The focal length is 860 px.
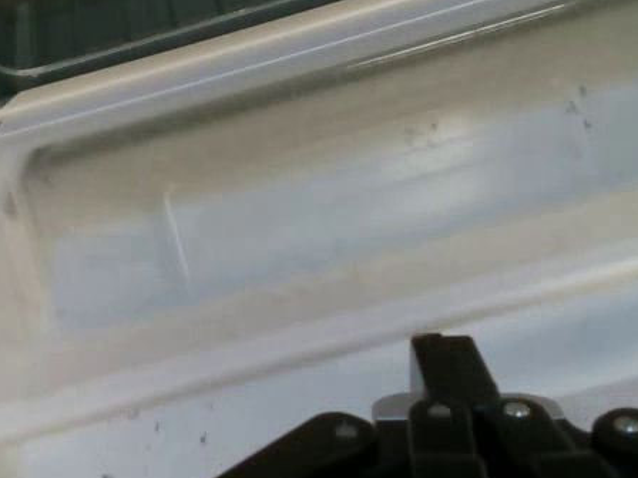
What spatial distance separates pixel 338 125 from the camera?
417 millimetres

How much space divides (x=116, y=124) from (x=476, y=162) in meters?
0.173

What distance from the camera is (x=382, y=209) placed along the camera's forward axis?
15.06 inches

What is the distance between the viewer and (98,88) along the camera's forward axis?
0.402 metres

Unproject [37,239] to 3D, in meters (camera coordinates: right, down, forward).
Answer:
(-0.136, 0.000, 0.413)

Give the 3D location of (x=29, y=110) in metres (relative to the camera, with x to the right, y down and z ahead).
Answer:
(-0.137, -0.061, 0.404)

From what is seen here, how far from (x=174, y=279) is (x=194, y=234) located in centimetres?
2.5

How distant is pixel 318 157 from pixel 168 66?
0.082m

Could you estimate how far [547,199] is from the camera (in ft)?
1.200

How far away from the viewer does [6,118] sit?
0.405m

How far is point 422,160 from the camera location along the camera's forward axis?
1.293 feet

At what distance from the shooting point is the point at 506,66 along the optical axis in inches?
16.44

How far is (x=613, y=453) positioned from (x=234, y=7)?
337mm

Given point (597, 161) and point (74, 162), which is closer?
point (597, 161)

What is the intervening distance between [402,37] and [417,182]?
2.90 inches

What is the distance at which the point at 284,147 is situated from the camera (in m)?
0.416

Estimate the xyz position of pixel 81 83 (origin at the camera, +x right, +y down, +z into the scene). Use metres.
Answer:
(-0.111, -0.073, 0.402)

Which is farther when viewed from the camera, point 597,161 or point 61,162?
point 61,162

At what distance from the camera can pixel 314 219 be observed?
0.388m

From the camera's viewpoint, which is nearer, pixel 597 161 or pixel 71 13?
pixel 597 161

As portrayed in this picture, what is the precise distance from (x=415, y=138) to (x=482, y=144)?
0.102 ft
